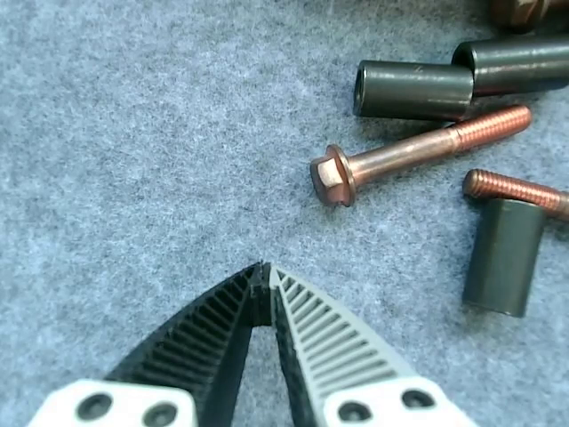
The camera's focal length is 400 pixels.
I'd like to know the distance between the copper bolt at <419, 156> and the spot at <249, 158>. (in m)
It comes to 0.055 meters.
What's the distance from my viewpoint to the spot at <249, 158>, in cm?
About 13.5 centimeters.
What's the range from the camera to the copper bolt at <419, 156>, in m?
It's 0.125 meters away.
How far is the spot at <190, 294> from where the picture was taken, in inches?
It's roughly 5.1 inches from the lens.
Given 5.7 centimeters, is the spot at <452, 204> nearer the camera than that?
no
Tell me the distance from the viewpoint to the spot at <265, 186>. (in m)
Somewhere near 0.134 meters.
